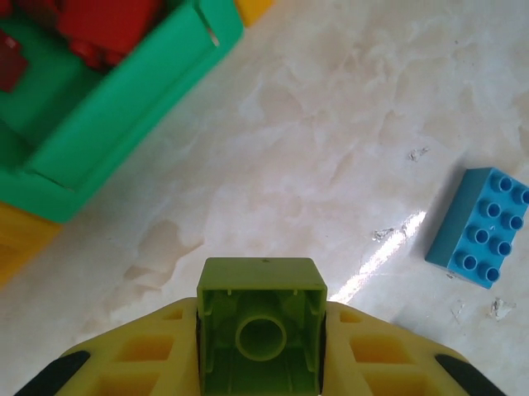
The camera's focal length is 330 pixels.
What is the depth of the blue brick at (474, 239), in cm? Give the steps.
Physical size: about 6.2 cm
Opposite edges: (458, 275), (504, 173)
Apparent size = sqrt((504 - 458)^2 + (275 - 173)^2) = 112 px
Depth = focal length * physical size / apparent size = 330 * 6.2 / 112 = 18.3 cm
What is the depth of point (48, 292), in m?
0.169
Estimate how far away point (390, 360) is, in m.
0.070
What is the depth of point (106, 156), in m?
0.144
